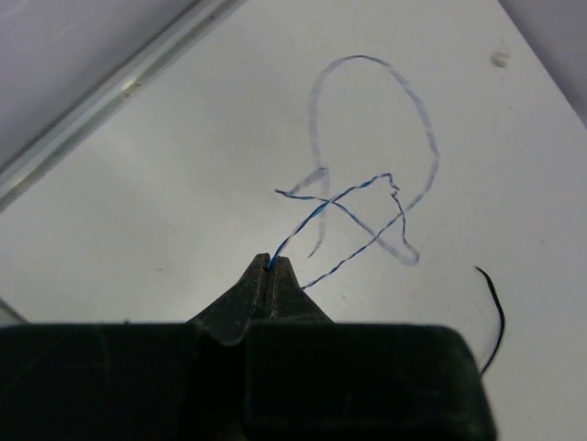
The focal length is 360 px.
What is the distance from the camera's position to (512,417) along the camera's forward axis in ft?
1.69

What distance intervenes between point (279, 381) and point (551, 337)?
2.126 ft

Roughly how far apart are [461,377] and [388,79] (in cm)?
48.6

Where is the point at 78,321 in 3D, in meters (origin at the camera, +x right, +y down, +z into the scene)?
(-0.230, 0.107, 0.394)

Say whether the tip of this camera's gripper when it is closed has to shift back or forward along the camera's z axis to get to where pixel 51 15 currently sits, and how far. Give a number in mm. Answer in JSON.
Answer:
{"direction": "forward", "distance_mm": 141}

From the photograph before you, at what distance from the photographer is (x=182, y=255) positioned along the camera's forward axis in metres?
0.41

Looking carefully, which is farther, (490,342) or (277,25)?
(490,342)

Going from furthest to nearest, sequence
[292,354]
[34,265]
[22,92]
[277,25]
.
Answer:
[277,25], [34,265], [22,92], [292,354]

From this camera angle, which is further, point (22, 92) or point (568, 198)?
point (568, 198)

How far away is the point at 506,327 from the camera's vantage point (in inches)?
19.99

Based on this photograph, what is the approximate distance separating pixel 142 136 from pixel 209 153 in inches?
2.98

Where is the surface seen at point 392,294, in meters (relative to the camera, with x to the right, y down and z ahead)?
(0.138, 0.092, 0.469)

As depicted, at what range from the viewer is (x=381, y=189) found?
462mm

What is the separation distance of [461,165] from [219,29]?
35.4 centimetres

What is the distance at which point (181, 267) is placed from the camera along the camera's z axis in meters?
0.41

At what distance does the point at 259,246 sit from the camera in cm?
43.2

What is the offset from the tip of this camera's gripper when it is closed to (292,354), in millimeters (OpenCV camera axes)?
(6, -5, -117)

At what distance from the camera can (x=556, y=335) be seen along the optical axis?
52.6 cm

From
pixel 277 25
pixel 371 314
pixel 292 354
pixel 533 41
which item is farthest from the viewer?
pixel 533 41

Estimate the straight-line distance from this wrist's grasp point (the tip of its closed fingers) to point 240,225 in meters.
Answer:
0.28

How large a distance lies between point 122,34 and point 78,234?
22.0 cm

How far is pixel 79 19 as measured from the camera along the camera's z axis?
0.32 meters

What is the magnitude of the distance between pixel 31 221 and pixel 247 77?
0.29m

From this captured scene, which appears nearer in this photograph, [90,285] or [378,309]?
[90,285]

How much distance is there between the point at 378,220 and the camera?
1.516ft

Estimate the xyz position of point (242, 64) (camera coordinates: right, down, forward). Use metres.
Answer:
(-0.052, -0.187, 0.422)

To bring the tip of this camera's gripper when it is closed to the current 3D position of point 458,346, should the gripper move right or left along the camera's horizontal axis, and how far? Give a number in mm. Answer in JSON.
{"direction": "right", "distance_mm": 21}
